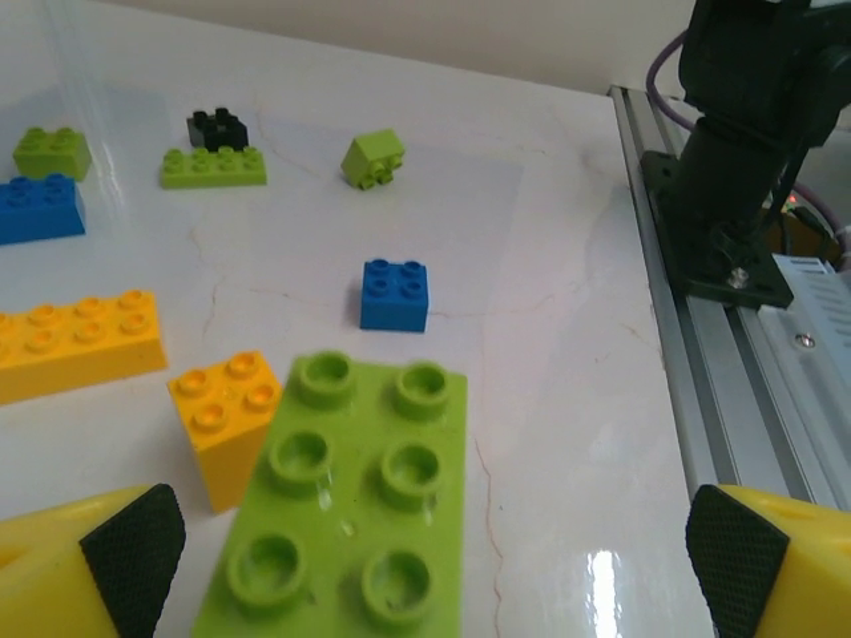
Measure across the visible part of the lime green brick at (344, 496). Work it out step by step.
Real span ≈ 3.0 cm
Edges: (245, 493), (463, 500)
Apparent span = √((463 − 245)² + (500 − 493)²) = 218 px
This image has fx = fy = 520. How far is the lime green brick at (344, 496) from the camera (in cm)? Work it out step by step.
Depth = focal length × real span / apparent span = 520 × 3.0 / 218 = 7.2 cm
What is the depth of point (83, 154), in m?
0.331
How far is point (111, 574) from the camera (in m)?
0.075
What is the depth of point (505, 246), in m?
0.326
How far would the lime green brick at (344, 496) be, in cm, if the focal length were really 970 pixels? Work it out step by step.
Depth = focal length × real span / apparent span = 970 × 3.0 / 218 = 13.3 cm
